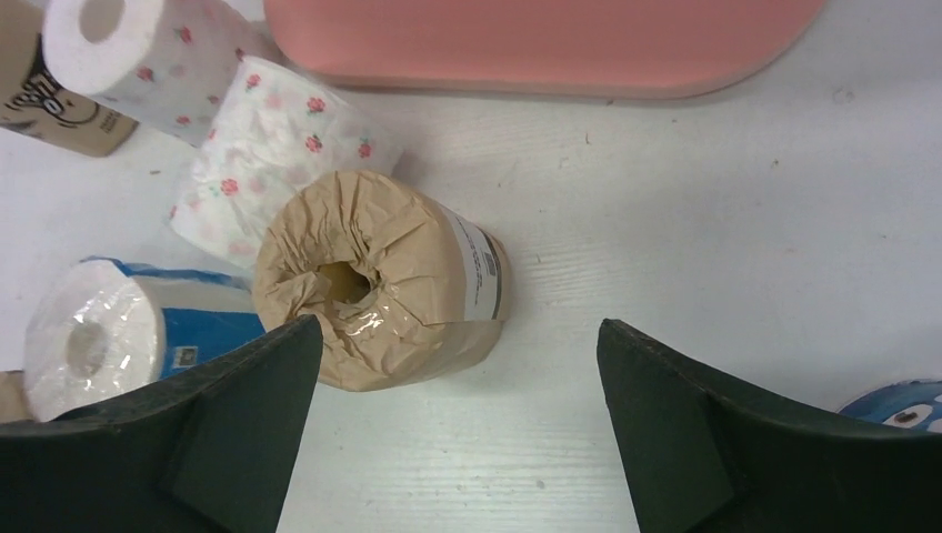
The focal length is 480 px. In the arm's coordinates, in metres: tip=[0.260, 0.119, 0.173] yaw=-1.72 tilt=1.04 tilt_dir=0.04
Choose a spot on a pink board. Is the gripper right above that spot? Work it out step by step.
Pink board: pixel (625, 49)
Going straight down, the gripper lands at: (543, 328)
Offset right in the picture ≈ 0.059 m
Offset up in the picture ≈ 0.167 m
Picture right, in the arm's axes = (cos(yaw), sin(yaw)) = (cos(-1.72), sin(-1.72)) = (-0.149, -0.989)
Picture up, in the arm's axes = (-sin(yaw), cos(yaw)) = (0.989, -0.149)
Move = offset right * picture right + offset up * picture up = 0.059 * (-0.149, -0.989) + 0.167 * (0.989, -0.149) = (0.156, -0.083) m
Target = tip + move = (0.260, 0.119) + (0.156, -0.083) = (0.416, 0.036) m
Length of the move = sqrt(0.156^2 + (-0.083)^2) = 0.177 m
Lined up (within 0.02 m)? 0.177 >= 0.02, so no
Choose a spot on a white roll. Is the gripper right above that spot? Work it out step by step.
White roll: pixel (289, 133)
Going straight down, the gripper lands at: (543, 328)
Offset right in the picture ≈ -0.122 m
Offset up in the picture ≈ 0.107 m
Picture right, in the arm's axes = (cos(yaw), sin(yaw)) = (cos(-1.72), sin(-1.72)) = (-0.149, -0.989)
Picture up, in the arm's axes = (-sin(yaw), cos(yaw)) = (0.989, -0.149)
Move = offset right * picture right + offset up * picture up = -0.122 * (-0.149, -0.989) + 0.107 * (0.989, -0.149) = (0.124, 0.105) m
Target = tip + move = (0.260, 0.119) + (0.124, 0.105) = (0.384, 0.224) m
Length of the move = sqrt(0.124^2 + 0.105^2) = 0.162 m
Lined up (within 0.02 m)? 0.162 >= 0.02, so no
